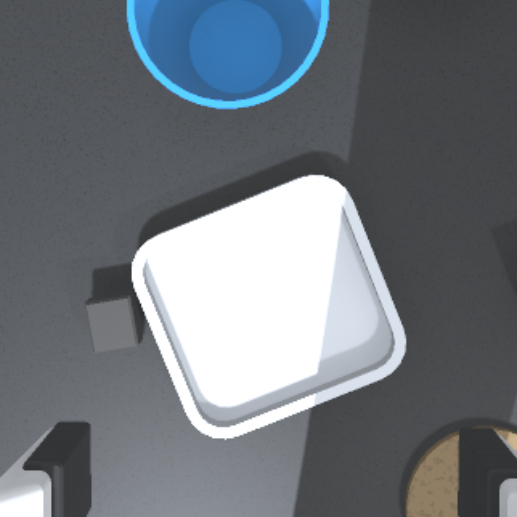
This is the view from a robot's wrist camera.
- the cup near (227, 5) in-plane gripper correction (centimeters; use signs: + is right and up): [-2.6, 15.1]
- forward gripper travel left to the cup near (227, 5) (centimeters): 20.5
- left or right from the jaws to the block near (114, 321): left
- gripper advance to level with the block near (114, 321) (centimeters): 19.2
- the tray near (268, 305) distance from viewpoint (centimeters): 34.1
